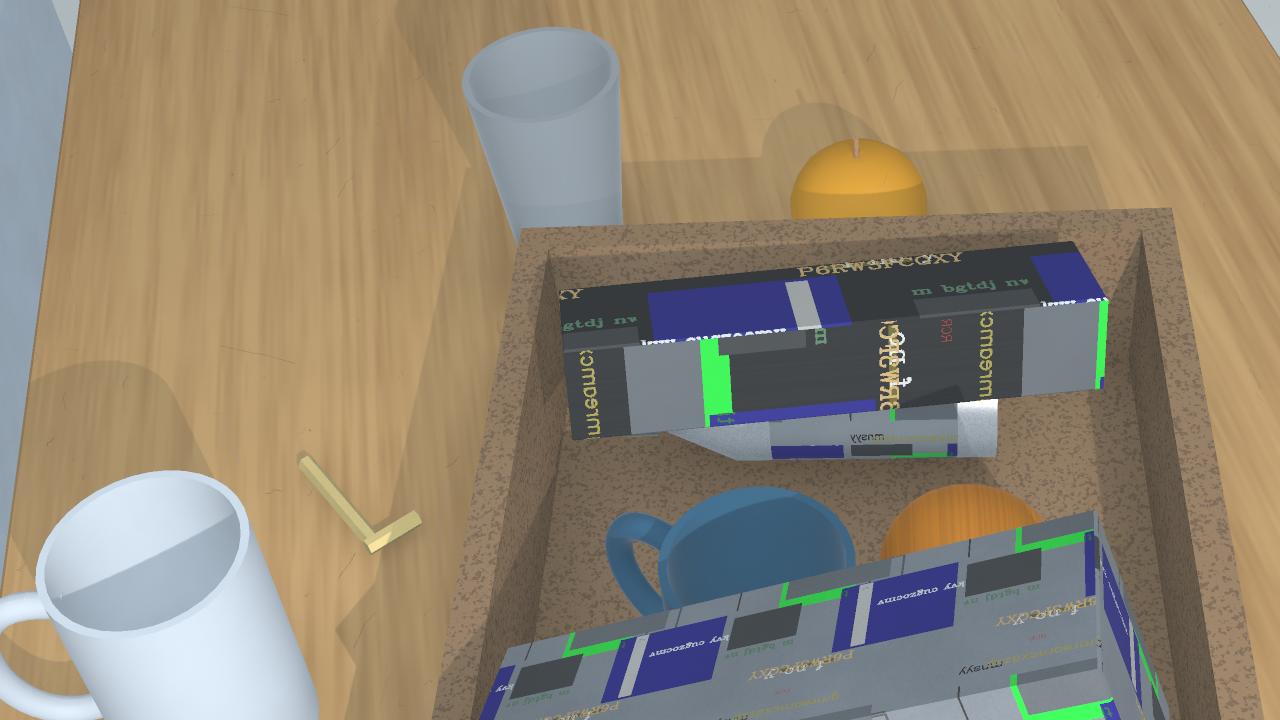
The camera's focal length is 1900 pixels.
**What's the spatial distance between the cup at 556,149 and pixel 1066,481?**
25.0 cm

**please estimate depth for the hex key at 353,514**
77.2 cm

**Give me the depth of pixel 283,393.**
83.5 cm

**From this vantage point, how far off is the box at 832,339?**
68.0 cm

**So which is further, the cup at 556,149 or pixel 1016,633?**
the cup at 556,149

**Say how far pixel 493,499 is from the hex key at 353,514.**
11.5 cm

